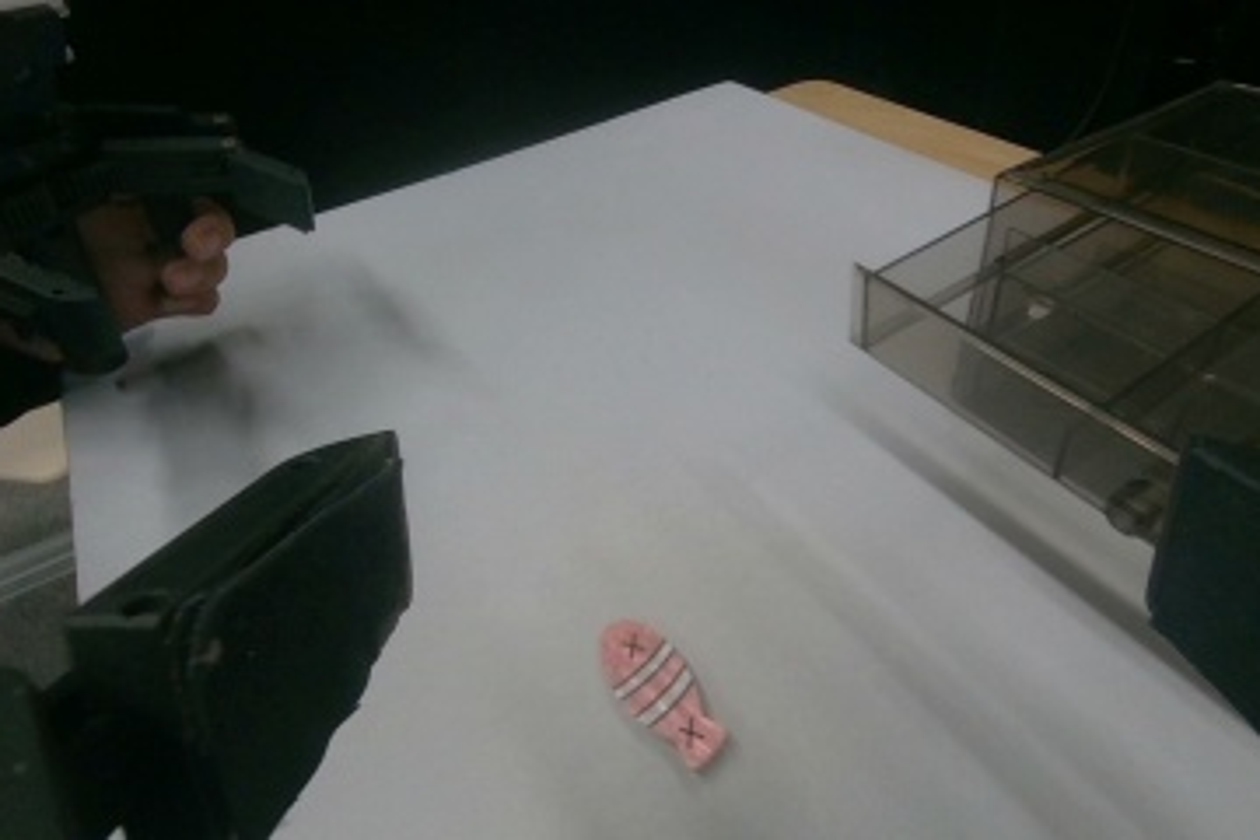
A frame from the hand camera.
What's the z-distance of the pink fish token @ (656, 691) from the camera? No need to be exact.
24 centimetres
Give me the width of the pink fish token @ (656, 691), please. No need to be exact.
2 centimetres
